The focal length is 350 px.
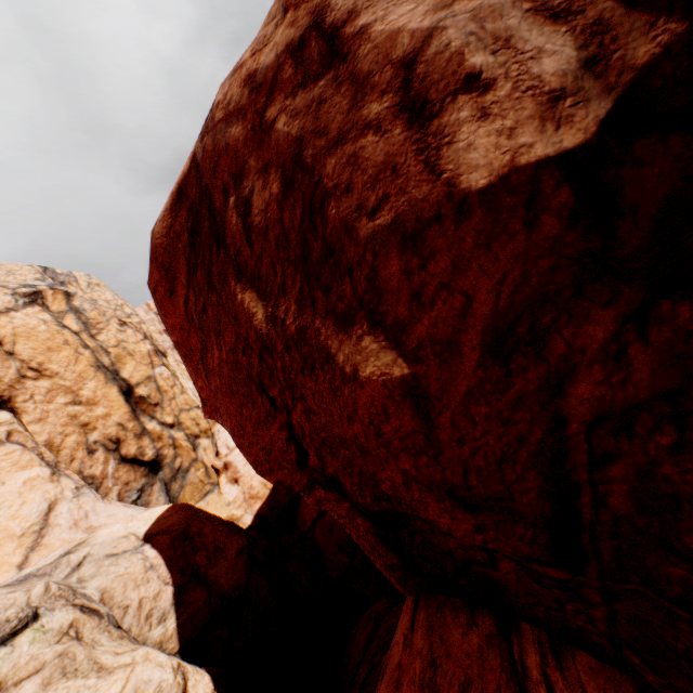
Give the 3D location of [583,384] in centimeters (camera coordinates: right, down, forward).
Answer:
(188, 30, 275)

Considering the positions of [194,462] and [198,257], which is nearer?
[198,257]

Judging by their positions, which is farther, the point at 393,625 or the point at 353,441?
the point at 393,625

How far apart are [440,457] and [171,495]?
25.2 m

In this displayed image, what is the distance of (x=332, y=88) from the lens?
3914mm

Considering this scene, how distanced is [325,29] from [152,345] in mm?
29197

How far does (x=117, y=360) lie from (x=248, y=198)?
23485 millimetres

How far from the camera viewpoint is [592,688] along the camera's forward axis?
4598 mm

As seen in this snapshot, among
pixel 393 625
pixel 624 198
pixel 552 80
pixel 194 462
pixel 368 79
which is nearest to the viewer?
pixel 624 198

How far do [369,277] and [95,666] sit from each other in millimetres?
8657

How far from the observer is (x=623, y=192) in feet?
8.34

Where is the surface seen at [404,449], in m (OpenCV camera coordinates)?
(0.63, 1.12, 3.75)

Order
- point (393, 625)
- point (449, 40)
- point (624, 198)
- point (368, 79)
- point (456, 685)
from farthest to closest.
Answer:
point (393, 625), point (456, 685), point (368, 79), point (449, 40), point (624, 198)

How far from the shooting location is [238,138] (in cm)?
490

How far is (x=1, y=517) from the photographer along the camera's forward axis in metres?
12.6

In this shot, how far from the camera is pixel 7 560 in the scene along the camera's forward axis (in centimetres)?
1149

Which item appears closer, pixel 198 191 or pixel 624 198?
pixel 624 198

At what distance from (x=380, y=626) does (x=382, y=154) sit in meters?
12.8

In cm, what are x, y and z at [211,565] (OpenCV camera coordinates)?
(-396, 644, 1017)

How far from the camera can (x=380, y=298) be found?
3.52 metres

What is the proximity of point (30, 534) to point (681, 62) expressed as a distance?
18989mm

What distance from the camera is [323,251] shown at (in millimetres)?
4023

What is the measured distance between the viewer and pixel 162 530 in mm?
9594
